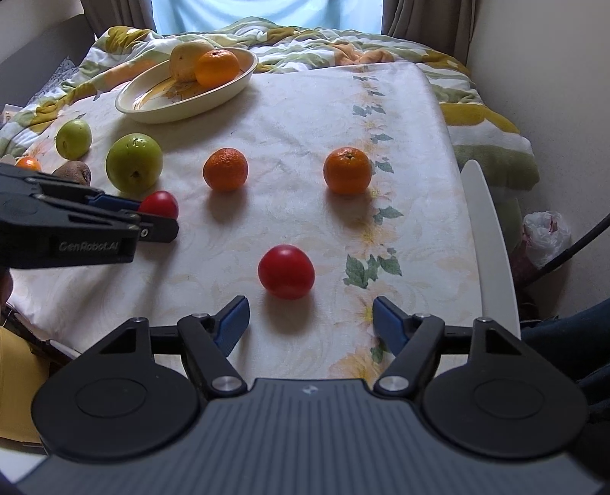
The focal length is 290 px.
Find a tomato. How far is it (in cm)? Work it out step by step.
Location: (286, 273)
Edges: (266, 252), (307, 292)
Size in the image = √((307 − 266)² + (292 − 252)²) = 57 px
True size ≈ 3.2 cm
Distance from the camera = focal length × true size ÷ size in the image = 290 × 3.2 ÷ 57 = 16.3 cm
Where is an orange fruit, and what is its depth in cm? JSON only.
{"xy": [225, 169], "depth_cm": 19.8}
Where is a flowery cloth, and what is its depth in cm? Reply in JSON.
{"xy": [399, 241], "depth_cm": 18.5}
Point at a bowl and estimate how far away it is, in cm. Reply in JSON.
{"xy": [153, 98], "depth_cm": 31.7}
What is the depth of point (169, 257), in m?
0.18
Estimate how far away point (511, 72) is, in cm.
66.2
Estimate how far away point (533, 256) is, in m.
0.51
